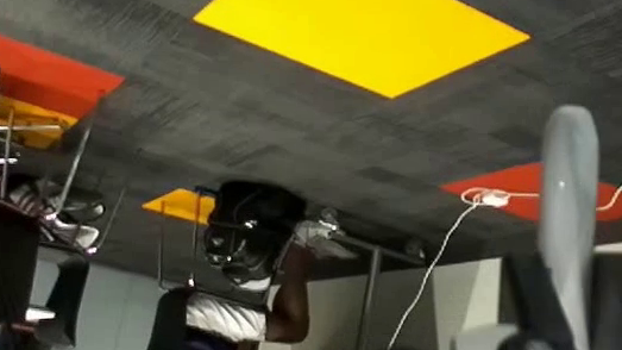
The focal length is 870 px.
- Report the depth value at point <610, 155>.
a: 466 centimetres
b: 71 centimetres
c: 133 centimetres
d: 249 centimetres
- d
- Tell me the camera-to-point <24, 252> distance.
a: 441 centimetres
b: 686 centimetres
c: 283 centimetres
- c
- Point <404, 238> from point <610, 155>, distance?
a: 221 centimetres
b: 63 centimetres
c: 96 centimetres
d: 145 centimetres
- d
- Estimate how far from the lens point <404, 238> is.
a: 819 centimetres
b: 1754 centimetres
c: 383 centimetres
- c
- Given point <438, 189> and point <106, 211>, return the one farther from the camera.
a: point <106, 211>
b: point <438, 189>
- a
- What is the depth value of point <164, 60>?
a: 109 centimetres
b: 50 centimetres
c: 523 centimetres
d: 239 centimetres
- d
